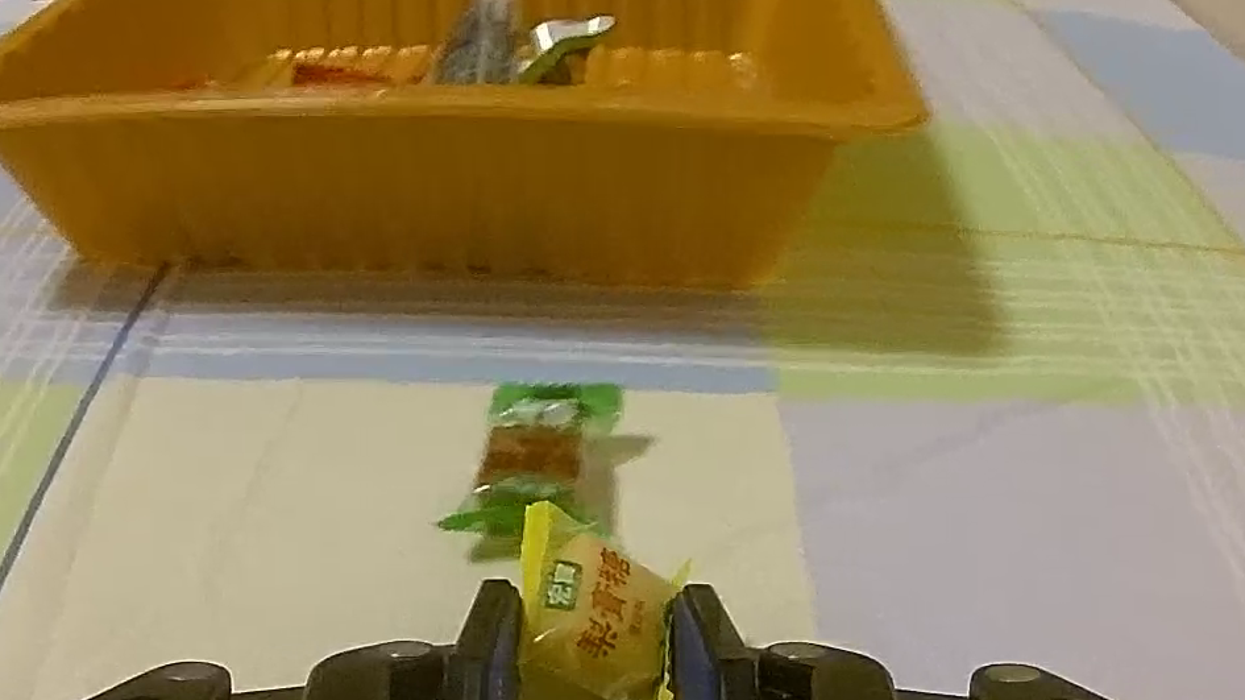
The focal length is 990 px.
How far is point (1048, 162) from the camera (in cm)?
31.7
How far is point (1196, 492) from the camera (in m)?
0.199
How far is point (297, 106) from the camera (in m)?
0.208
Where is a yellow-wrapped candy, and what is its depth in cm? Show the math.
Position in the image: (594, 611)
Edges: (567, 679), (621, 551)
Size in the image = √((621 - 567)² + (679 - 551)²) = 139 px
True size ≈ 2.1 cm
Depth = focal length × true size / size in the image = 990 × 2.1 / 139 = 15.0 cm
